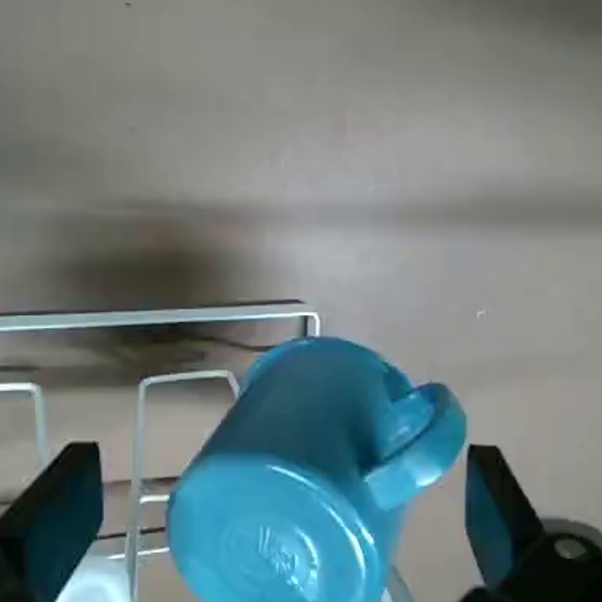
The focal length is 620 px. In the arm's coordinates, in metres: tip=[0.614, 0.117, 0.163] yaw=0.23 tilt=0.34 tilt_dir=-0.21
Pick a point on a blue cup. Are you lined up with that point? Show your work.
Blue cup: pixel (303, 503)
Where the gripper would land: (275, 428)
Offset right in the picture ~ 0.005 m
Offset up in the picture ~ -0.015 m
Picture right, in the arm's axes = (cos(yaw), sin(yaw)) = (cos(0.23), sin(0.23)) = (0.974, 0.228)
Picture up, in the arm's axes = (-sin(yaw), cos(yaw)) = (-0.228, 0.974)
Move = offset right * picture right + offset up * picture up = 0.005 * (0.974, 0.228) + (-0.015) * (-0.228, 0.974) = (0.008, -0.013) m
New position = tip + move = (0.614, 0.117) + (0.008, -0.013) = (0.622, 0.104) m
Length of the move = sqrt(0.008**2 + (-0.013)**2) = 0.015 m
Lined up (within 0.02 m)? 0.015 < 0.02, so yes
